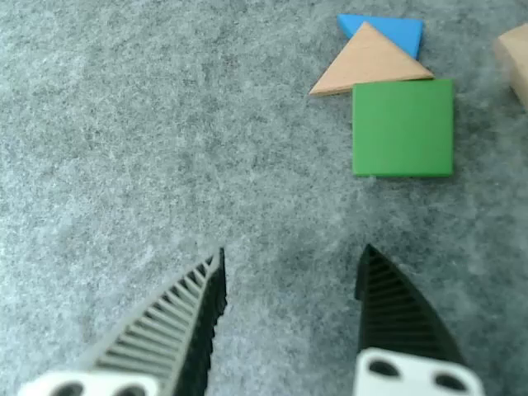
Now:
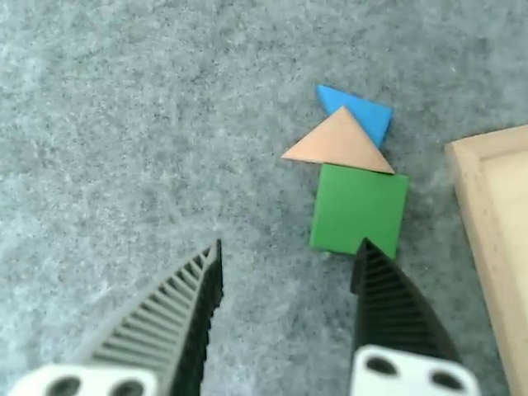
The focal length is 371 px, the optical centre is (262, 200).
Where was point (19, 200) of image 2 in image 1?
[71, 183]
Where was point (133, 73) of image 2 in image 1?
[161, 48]
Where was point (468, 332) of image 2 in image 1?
out of view
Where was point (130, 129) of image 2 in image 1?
[163, 98]
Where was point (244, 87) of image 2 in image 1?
[265, 37]
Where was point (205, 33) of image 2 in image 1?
[224, 1]
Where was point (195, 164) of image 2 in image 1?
[226, 120]
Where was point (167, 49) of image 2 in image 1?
[189, 21]
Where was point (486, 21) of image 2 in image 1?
out of view
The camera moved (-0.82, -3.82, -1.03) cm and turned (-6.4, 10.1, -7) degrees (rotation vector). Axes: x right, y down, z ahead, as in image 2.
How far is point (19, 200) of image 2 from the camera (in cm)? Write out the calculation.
In image 1: (71, 183)
Lens distortion: small
Corrected for the turn = (71, 183) rotated by (6.4, -10.1, 7) degrees = (-18, 106)
Disparity in y = 106 − 200 = -94 px
Pixels from centre = 106 − 200 = -94 px
Depth = (focal length × move down − pixels from centre × move ahead) ÷ disparity = (371 × (-3.82) − (-94) × (-1.03)) ÷ (-94) = (-1417.22 − 96.82) ÷ (-94) = -1514.04 ÷ (-94) = 16.1 cm
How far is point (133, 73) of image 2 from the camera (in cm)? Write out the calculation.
In image 1: (161, 48)
Lens distortion: small
Corrected for the turn = (161, 48) rotated by (6.4, -10.1, 7) degrees = (103, -32)
Disparity in y = -32 − 73 = -105 px
Pixels from centre = -32 − 200 = -232 px
Depth = (focal length × move down − pixels from centre × move ahead) ÷ disparity = (371 × (-3.82) − (-232) × (-1.03)) ÷ (-105) = (-1417.22 − 238.96) ÷ (-105) = -1656.18 ÷ (-105) = 15.8 cm
